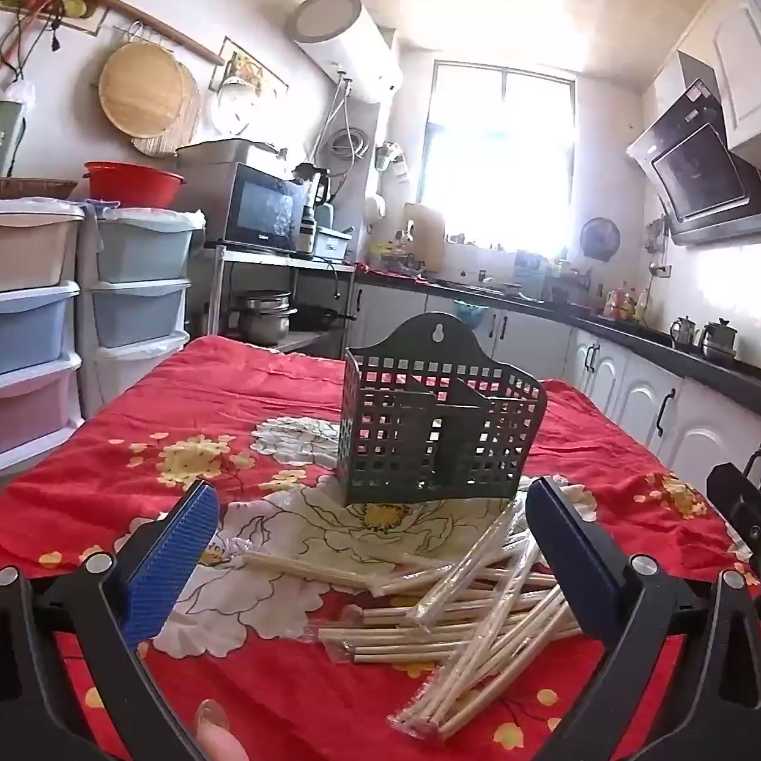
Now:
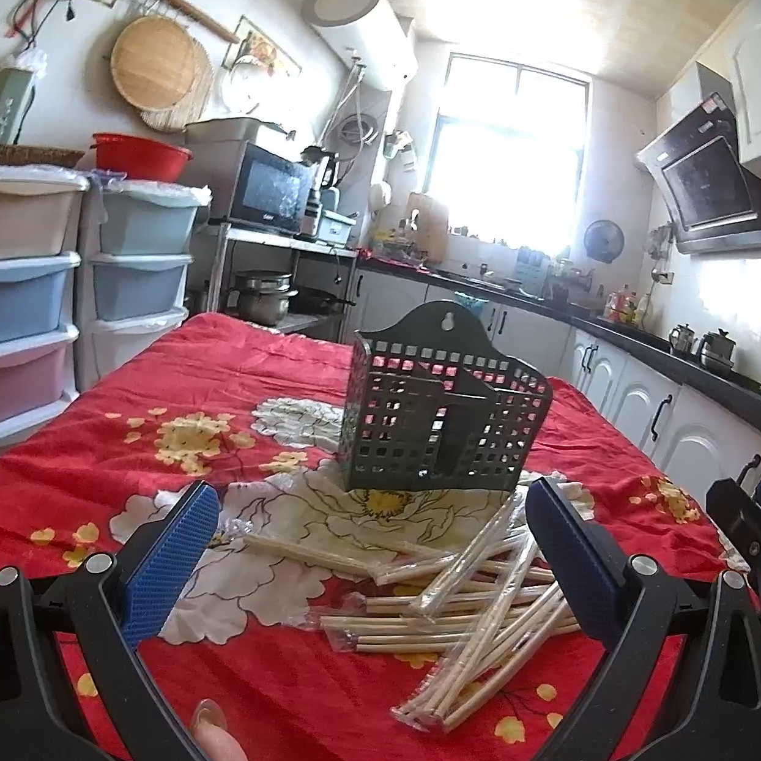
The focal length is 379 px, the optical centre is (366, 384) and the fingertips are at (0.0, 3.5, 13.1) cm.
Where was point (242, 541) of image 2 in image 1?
[241, 558]
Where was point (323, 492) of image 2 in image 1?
[322, 508]
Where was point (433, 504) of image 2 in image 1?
[431, 515]
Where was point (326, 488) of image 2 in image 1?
[325, 504]
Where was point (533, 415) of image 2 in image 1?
[528, 421]
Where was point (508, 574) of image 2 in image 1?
[507, 580]
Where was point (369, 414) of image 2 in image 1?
[364, 429]
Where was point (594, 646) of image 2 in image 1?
[595, 647]
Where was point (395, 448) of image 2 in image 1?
[391, 462]
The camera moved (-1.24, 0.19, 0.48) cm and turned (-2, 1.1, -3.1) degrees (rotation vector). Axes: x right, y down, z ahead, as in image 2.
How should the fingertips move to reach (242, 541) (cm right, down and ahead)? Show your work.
Match in image 1: (241, 558)
Lens distortion: too large to triangulate
Depth by eye ≈ 22.4 cm
Right of the camera ≈ -8.2 cm
Down from the camera ≈ 10.3 cm
Offset = (right, down, depth) - fingertips = (-8.2, 10.3, 22.4) - (0.0, 3.5, 13.1) = (-8.2, 6.8, 9.3) cm
Is that point where the fingertips would close? no
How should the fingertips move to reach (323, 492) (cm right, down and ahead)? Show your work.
Match in image 1: (322, 508)
Lens distortion: too large to triangulate
Depth by eye ≈ 28.4 cm
Right of the camera ≈ -3.3 cm
Down from the camera ≈ 8.3 cm
Offset = (right, down, depth) - fingertips = (-3.3, 8.3, 28.4) - (0.0, 3.5, 13.1) = (-3.3, 4.8, 15.3) cm
Is that point where the fingertips would close? no
